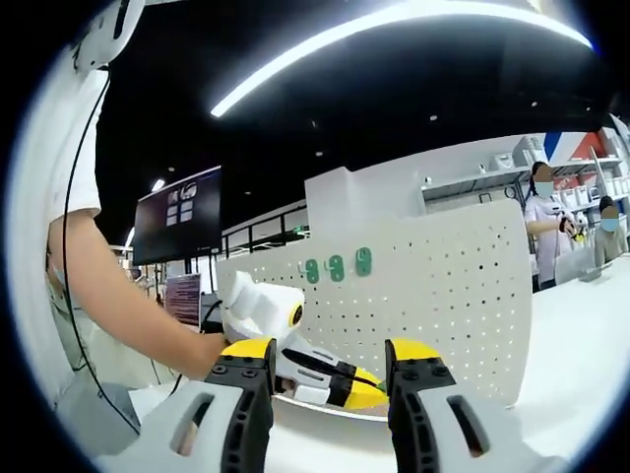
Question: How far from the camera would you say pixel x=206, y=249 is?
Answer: 67.2 cm

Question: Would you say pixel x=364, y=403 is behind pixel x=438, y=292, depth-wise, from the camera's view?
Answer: no

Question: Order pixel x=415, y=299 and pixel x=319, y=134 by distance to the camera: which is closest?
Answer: pixel x=415, y=299

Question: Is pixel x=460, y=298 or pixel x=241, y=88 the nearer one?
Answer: pixel x=460, y=298

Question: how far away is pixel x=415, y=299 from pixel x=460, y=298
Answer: 7.0 cm

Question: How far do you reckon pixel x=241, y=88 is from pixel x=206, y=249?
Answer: 144.7 cm

